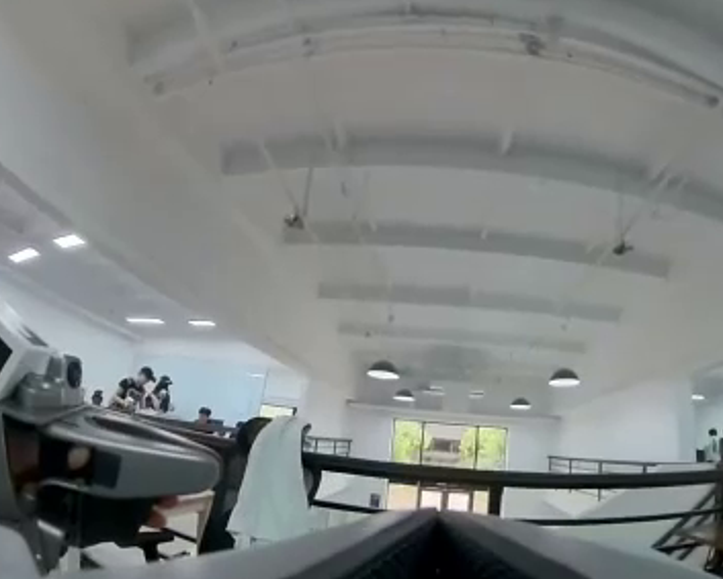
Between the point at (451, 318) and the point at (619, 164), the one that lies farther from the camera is the point at (451, 318).
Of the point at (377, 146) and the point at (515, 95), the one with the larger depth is the point at (377, 146).
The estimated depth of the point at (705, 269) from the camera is 2.54 m.
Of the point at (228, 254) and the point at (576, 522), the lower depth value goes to the point at (576, 522).
